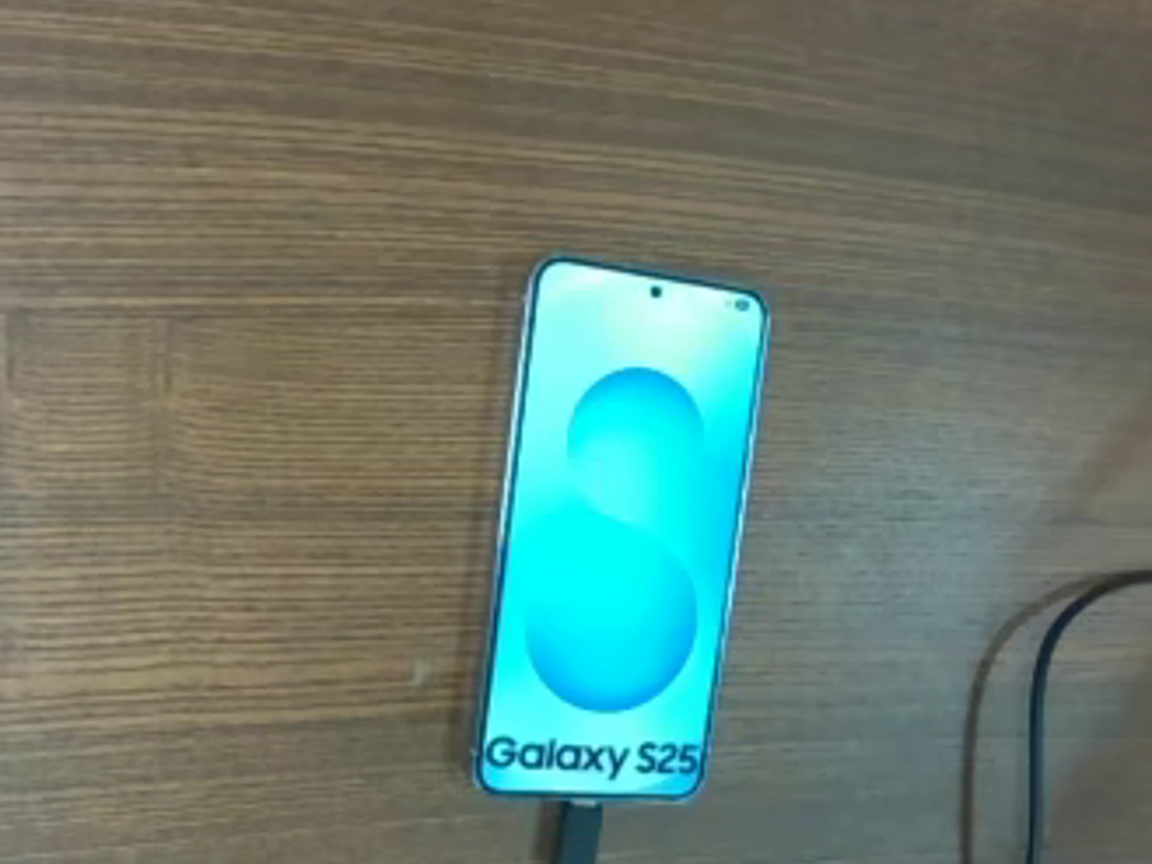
Q1. How far into the scene is the phone, counting from the camera in inches? Roughly is fine.
A1. 12 inches

Q2. Give me a length estimate for the phone. Give it in inches. Roughly is fine.
A2. 6 inches

